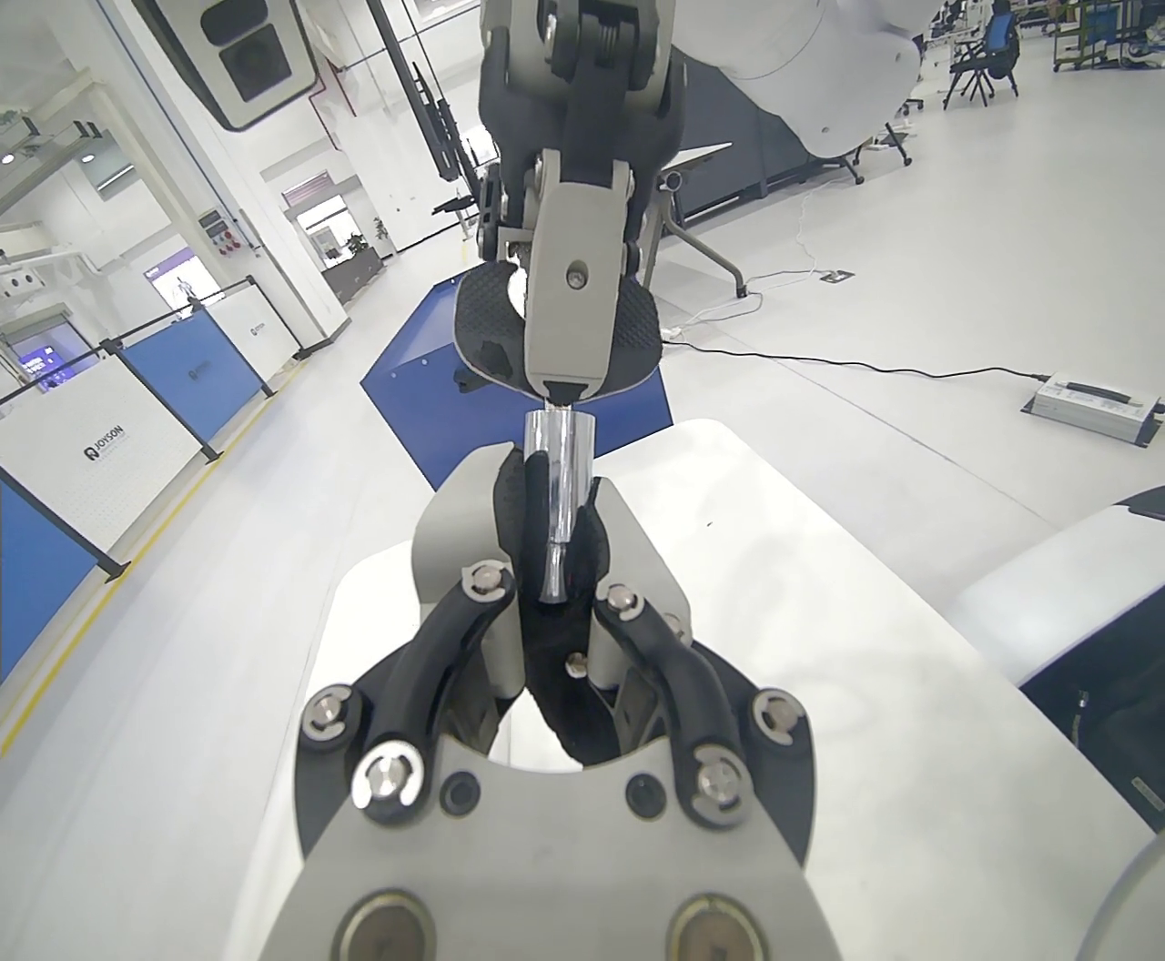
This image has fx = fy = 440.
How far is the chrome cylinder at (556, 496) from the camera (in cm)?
11.3
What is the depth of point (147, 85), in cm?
327.0
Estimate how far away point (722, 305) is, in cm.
238.0
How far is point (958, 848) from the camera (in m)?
0.22
